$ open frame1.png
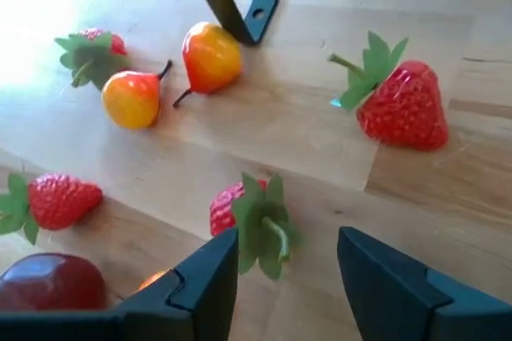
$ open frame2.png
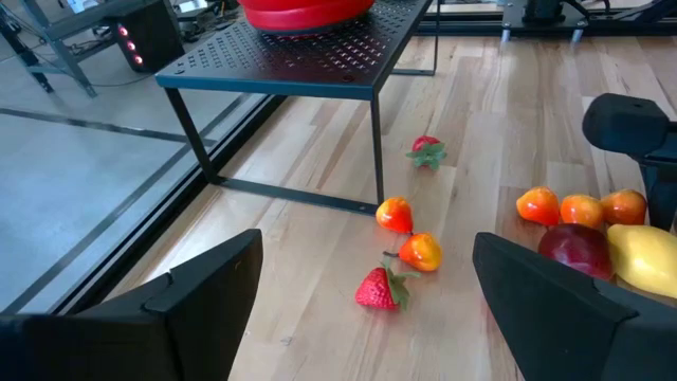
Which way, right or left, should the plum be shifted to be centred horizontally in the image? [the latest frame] Left
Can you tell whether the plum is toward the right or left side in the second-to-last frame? Left
